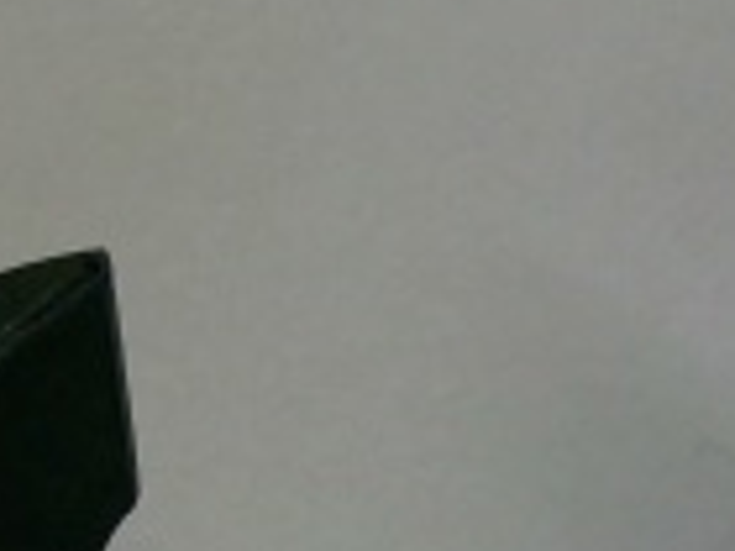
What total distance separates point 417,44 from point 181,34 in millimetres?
56

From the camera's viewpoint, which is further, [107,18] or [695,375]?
[107,18]

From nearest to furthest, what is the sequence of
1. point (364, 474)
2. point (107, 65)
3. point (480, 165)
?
1. point (364, 474)
2. point (480, 165)
3. point (107, 65)

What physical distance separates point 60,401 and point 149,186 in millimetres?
133

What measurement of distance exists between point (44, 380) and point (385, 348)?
0.092 metres

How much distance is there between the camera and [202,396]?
18.3cm

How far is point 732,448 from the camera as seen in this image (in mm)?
143

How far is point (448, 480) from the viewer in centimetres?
15.7

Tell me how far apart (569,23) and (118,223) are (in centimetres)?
8.9

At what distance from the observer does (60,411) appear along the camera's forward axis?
8.9cm

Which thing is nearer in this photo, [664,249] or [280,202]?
[664,249]

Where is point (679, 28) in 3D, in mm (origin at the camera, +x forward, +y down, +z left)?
(193, -43, -55)

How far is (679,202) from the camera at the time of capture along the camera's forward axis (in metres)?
0.170

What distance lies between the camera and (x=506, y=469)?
0.154 meters

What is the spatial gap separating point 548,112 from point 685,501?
7.6 cm

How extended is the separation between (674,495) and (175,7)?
15.9 centimetres

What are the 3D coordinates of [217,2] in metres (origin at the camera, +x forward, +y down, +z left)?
(0.247, -0.058, 0.031)

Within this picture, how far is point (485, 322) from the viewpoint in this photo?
17.1cm

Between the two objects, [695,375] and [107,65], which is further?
[107,65]

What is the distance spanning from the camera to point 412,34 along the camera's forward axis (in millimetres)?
218

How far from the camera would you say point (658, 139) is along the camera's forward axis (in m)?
0.179

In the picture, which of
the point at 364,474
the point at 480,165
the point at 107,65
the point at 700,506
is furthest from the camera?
the point at 107,65

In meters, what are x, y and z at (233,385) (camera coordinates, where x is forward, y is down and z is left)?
(0.182, 0.017, 0.019)
